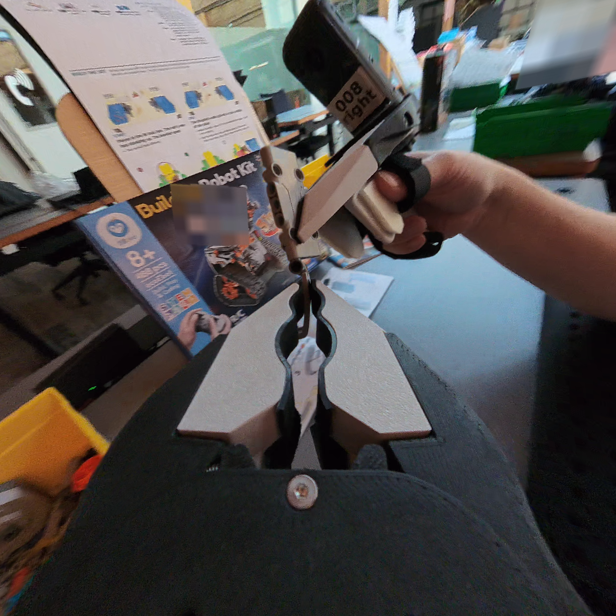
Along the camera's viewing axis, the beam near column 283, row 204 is 5.1 inches out.
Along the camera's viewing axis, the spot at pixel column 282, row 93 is 120.2 inches out.
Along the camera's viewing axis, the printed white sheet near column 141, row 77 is 16.2 inches out.
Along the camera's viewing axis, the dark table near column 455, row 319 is 14.8 inches out.
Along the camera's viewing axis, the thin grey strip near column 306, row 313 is 5.3 inches out.
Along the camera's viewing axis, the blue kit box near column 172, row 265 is 14.4 inches out.
